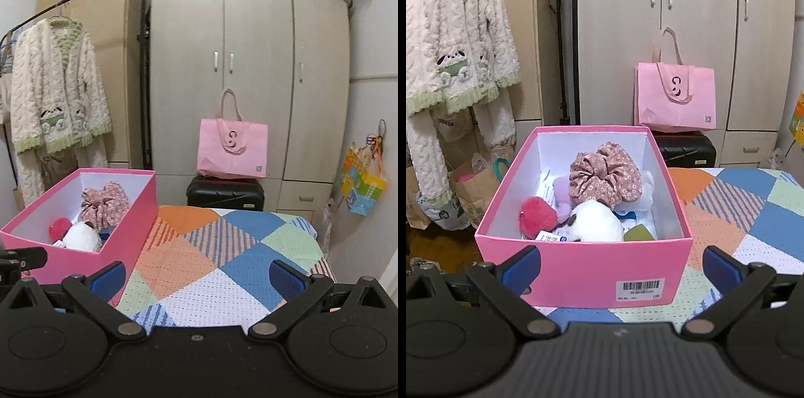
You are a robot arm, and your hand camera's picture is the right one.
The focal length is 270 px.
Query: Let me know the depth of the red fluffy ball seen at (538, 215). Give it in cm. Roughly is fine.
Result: About 38 centimeters.
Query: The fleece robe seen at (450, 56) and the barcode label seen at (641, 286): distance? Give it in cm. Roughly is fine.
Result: About 83 centimeters.
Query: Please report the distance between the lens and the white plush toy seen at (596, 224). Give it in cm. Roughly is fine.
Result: About 32 centimeters.
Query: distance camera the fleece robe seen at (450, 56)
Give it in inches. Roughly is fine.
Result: About 25 inches.
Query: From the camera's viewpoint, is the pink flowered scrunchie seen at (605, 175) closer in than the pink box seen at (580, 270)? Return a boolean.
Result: False
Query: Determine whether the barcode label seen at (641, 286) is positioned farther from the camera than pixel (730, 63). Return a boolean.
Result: False
